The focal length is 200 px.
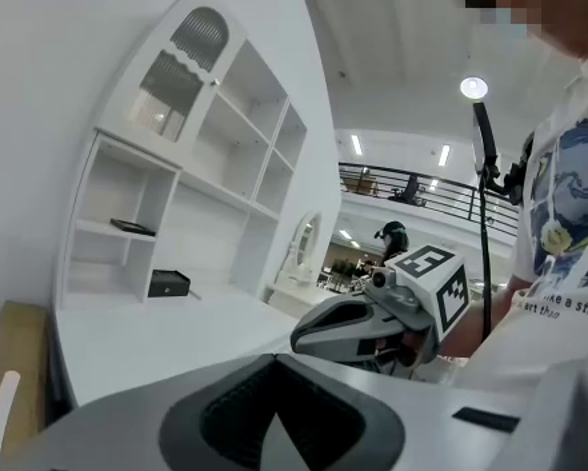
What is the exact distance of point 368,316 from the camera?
0.618 feet

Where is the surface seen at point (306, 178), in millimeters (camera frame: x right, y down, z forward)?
(109, -510, 1773)

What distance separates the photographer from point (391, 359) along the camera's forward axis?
0.18 meters

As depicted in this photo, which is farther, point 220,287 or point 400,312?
point 220,287

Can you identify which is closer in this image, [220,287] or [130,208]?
[130,208]

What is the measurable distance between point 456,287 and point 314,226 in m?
2.02

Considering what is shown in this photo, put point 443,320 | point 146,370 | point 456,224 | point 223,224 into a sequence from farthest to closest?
1. point 456,224
2. point 223,224
3. point 146,370
4. point 443,320

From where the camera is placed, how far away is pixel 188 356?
0.43 metres

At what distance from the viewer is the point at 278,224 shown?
121.3 cm

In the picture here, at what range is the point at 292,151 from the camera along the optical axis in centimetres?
121.8

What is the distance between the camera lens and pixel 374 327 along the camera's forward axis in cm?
17.1

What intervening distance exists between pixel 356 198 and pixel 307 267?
3.01m

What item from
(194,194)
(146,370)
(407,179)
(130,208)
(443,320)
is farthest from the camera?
(407,179)

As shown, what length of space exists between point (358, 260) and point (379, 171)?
247.7cm

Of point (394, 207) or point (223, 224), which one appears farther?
point (394, 207)

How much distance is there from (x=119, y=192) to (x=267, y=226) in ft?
2.63

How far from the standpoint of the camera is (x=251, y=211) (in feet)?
3.70

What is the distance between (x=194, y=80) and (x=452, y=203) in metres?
5.69

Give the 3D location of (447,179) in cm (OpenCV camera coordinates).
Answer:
(405.9, -155.1, 467.3)

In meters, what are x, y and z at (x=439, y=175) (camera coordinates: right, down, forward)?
(3.873, -1.661, 4.768)

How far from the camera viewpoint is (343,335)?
167 millimetres

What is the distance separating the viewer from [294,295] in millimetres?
1629

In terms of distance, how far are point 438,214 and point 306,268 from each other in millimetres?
3598
